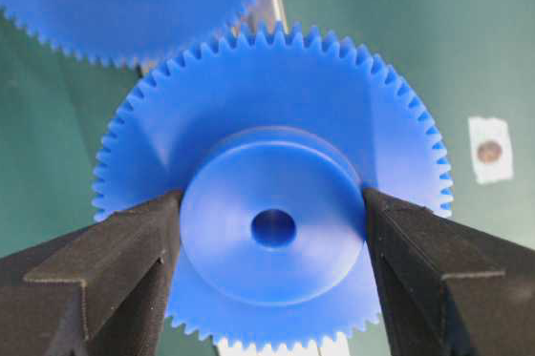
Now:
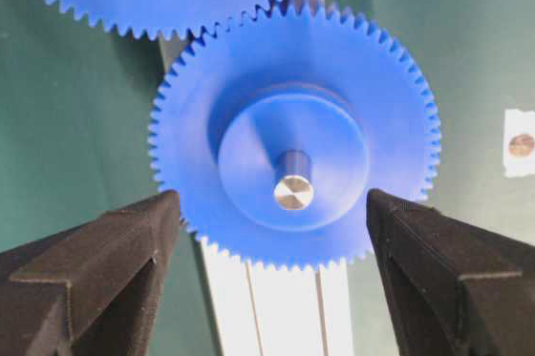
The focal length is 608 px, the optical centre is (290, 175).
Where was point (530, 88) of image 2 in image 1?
[488, 97]
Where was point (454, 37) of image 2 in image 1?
[412, 55]
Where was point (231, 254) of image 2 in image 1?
moved
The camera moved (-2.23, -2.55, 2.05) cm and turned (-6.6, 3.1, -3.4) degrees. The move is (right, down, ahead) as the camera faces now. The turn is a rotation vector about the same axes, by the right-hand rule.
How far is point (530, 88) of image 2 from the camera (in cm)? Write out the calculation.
Same point in image 1: (488, 97)
Lens distortion: small
Corrected for the turn = (488, 97) rotated by (6.6, -3.1, 3.4) degrees = (462, 37)
Disparity in x = 462 - 530 = -68 px
Pixels from centre = 462 - 290 = 172 px
Depth = (focal length * move right - pixels from centre * move ahead) / disparity = (608 * (-2.23) - 172 * 2.05) / (-68) = (-1355.84 - 352.6) / (-68) = -1708.44 / (-68) = 25.1 cm
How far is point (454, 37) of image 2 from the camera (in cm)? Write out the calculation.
Same point in image 1: (412, 55)
Lens distortion: small
Corrected for the turn = (412, 55) rotated by (6.6, -3.1, 3.4) degrees = (390, -11)
Disparity in x = 390 - 454 = -64 px
Pixels from centre = 390 - 290 = 100 px
Depth = (focal length * move right - pixels from centre * move ahead) / disparity = (608 * (-2.23) - 100 * 2.05) / (-64) = (-1355.84 - 205) / (-64) = -1560.84 / (-64) = 24.4 cm
